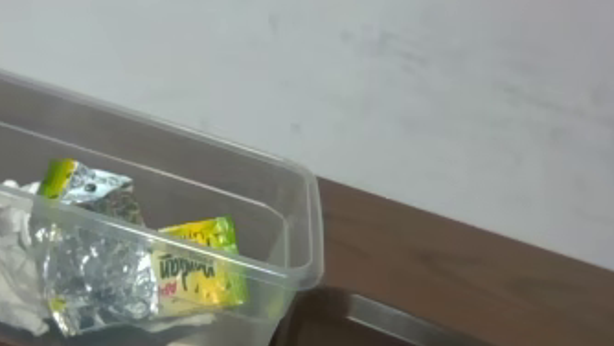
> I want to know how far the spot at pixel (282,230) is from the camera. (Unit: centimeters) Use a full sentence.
Seen from the camera, the spot at pixel (282,230) lies at a depth of 38.2 cm.
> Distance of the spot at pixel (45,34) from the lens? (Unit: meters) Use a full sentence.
Seen from the camera, the spot at pixel (45,34) lies at a depth of 0.581 m.
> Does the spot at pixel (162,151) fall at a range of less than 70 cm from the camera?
yes
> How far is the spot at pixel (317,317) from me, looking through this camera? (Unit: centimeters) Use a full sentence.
The camera is separated from the spot at pixel (317,317) by 41.4 cm.
